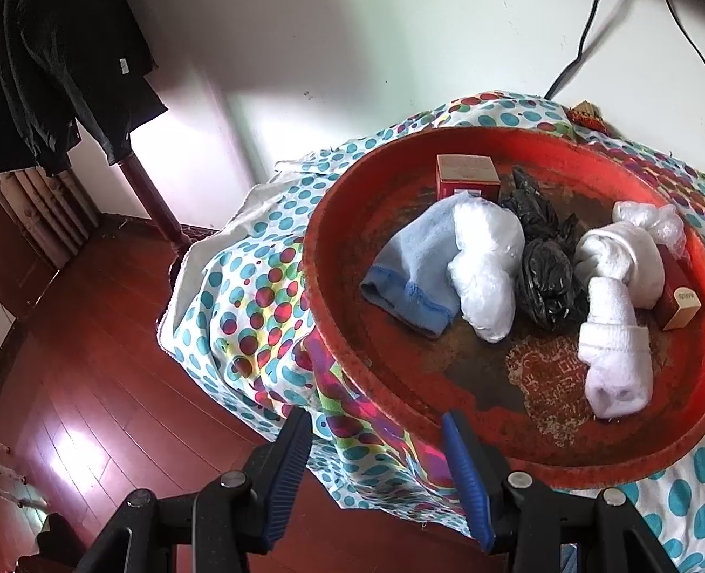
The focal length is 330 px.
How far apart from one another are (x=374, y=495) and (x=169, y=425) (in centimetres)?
76.7

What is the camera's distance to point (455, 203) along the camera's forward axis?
0.202m

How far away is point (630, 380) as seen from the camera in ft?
0.381

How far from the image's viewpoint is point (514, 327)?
7.36 inches

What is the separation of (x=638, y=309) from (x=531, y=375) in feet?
0.365

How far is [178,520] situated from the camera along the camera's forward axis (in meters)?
0.058

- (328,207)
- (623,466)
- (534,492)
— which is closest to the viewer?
(534,492)

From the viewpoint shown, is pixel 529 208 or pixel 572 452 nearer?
pixel 572 452

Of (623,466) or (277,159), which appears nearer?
(623,466)

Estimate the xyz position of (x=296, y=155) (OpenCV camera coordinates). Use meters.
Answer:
(-0.137, -0.318, 0.750)

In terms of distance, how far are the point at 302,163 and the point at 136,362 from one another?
0.942m

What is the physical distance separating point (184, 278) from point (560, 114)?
1.983 ft

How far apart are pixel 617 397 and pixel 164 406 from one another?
1.097m

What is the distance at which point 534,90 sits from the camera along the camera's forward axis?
1.286 feet

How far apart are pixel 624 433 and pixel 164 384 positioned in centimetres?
114.3

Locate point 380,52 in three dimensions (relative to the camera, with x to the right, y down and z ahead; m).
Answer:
(0.039, -0.407, 0.467)

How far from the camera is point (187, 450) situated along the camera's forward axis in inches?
30.28

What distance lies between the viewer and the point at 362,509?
0.615 metres

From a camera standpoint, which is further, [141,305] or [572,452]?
[141,305]

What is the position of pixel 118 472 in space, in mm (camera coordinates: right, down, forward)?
(-776, 561, 742)

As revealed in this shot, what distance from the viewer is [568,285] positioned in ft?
0.498

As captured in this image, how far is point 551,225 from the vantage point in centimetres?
18.8

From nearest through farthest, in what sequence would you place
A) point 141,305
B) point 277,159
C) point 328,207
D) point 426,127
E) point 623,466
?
1. point 623,466
2. point 328,207
3. point 426,127
4. point 277,159
5. point 141,305
